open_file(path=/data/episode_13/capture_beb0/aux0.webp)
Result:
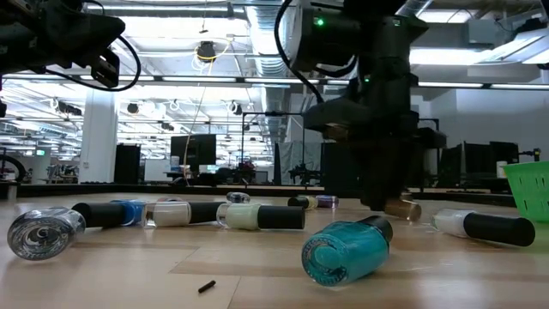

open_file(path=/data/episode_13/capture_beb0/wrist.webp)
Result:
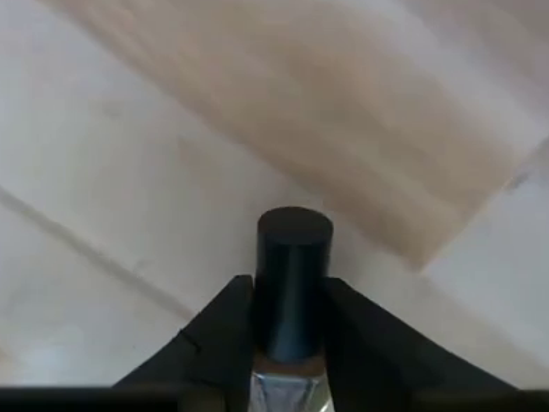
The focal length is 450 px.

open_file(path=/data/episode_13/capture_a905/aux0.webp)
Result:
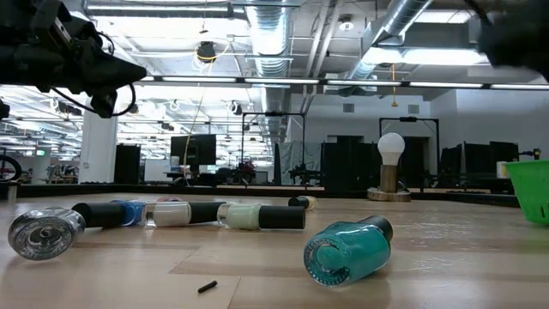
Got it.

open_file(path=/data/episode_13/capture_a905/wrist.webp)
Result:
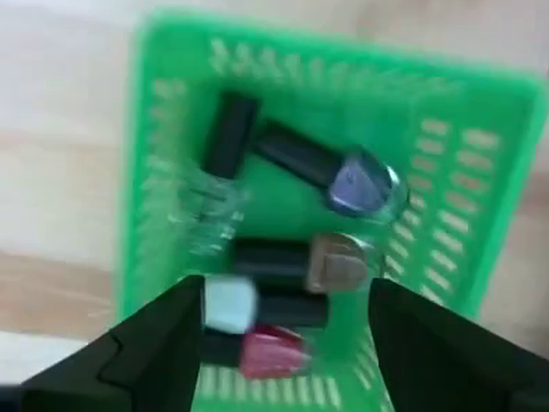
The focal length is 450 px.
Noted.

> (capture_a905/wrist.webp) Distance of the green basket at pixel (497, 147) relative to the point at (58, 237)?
approximately 16.4 cm
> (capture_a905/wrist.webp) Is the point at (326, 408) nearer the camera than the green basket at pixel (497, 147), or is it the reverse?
the green basket at pixel (497, 147)
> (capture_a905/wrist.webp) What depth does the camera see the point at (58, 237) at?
approximately 18.0 cm
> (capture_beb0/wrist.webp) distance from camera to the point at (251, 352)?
approximately 8.8 cm
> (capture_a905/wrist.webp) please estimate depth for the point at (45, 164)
approximately 17.1 cm
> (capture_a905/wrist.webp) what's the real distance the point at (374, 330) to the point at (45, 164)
approximately 13.9 cm
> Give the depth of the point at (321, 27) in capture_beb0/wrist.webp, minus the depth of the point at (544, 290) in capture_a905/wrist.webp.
-11.6 cm
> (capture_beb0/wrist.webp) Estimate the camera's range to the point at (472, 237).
approximately 11.5 cm
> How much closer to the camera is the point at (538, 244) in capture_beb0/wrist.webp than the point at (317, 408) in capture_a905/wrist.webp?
7.4 cm
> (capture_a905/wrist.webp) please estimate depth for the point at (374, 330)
approximately 10.2 cm
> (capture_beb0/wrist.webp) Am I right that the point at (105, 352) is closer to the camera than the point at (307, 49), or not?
no
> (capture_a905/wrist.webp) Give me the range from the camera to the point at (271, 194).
approximately 18.1 cm
